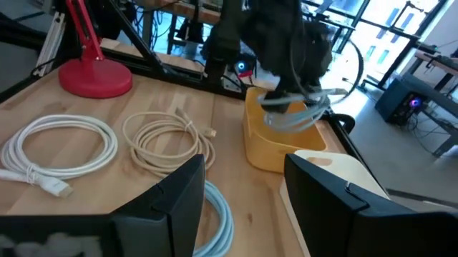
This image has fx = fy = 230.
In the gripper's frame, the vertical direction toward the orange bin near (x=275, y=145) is down.
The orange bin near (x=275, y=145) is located 30.8 cm from the end effector's fingertips.
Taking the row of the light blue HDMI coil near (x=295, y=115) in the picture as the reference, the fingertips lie below it.
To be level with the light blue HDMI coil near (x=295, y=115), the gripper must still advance 32.5 cm.
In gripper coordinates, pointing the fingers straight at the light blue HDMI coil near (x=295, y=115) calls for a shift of 11.5 cm right and 7.8 cm down.
